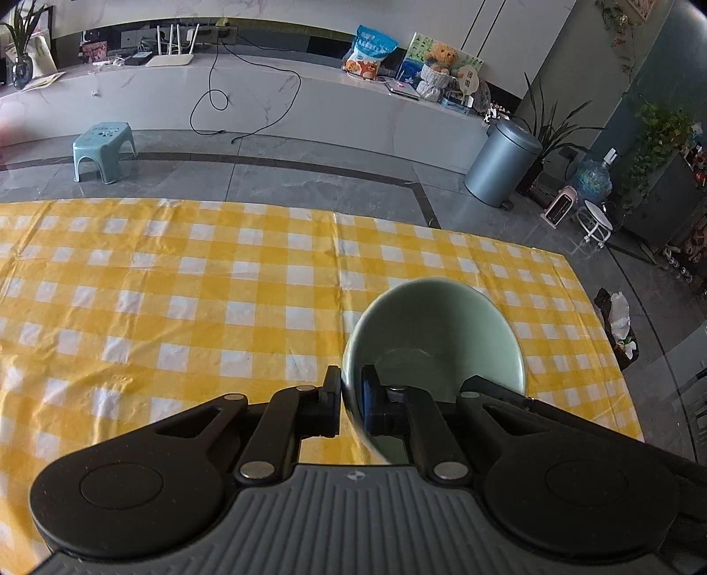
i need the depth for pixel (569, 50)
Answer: 112 cm.
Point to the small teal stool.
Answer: (104, 151)
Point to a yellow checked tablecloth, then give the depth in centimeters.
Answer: (177, 288), 31 cm
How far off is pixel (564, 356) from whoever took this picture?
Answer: 42 cm.
